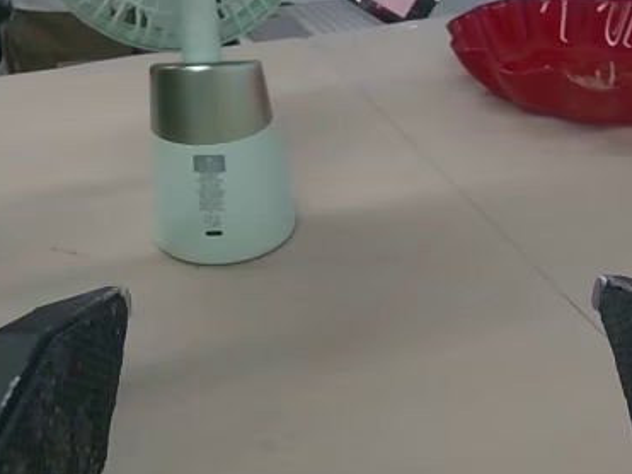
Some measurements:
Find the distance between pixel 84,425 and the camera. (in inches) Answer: 3.2 in.
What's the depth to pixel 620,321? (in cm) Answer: 9.6 cm.
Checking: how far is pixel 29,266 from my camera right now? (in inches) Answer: 14.4 in.
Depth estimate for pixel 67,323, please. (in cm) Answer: 7.9 cm.
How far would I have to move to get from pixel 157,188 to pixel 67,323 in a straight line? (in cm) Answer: 28.7 cm.
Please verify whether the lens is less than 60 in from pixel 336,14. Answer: Yes.
